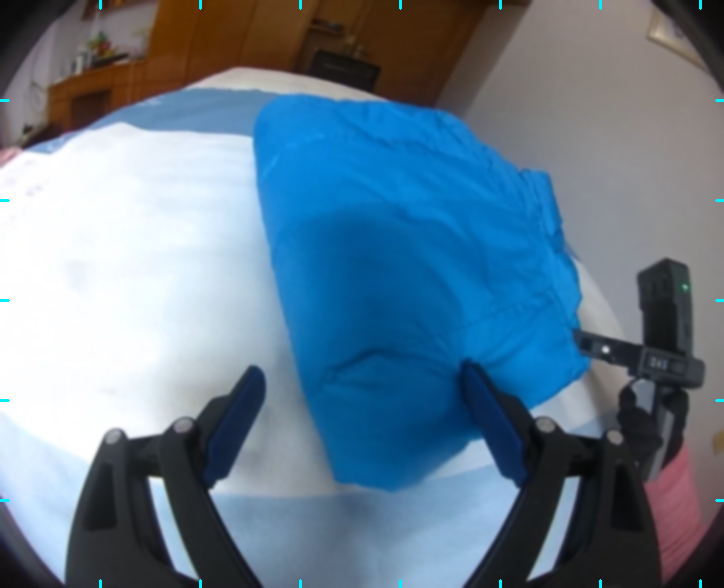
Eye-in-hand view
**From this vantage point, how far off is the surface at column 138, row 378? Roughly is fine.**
4 inches

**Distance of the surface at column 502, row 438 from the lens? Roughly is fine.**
3 inches

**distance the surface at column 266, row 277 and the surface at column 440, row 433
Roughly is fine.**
5 inches

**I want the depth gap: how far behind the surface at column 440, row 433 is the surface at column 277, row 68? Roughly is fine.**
46 inches

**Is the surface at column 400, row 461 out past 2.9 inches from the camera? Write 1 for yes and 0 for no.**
1

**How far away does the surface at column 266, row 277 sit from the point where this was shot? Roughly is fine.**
6 inches

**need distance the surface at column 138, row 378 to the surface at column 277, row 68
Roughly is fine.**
77 inches

